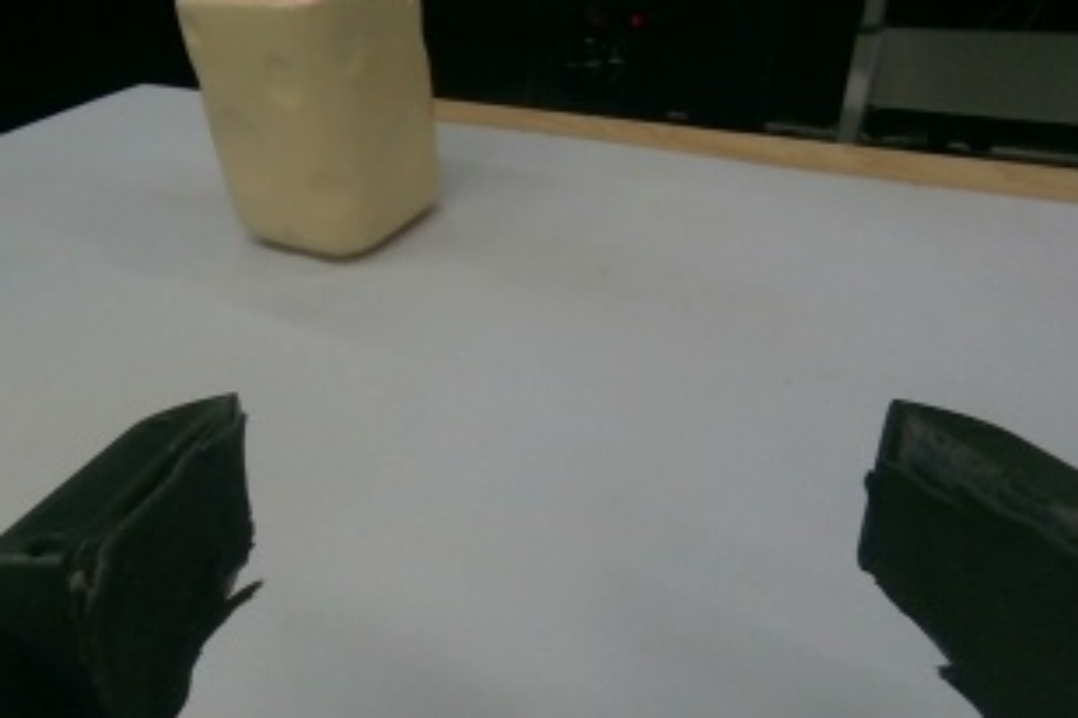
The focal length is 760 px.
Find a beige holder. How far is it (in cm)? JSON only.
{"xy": [313, 61], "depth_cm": 29.5}
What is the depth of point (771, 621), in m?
0.184
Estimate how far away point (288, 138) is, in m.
0.317
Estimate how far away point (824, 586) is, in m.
0.190
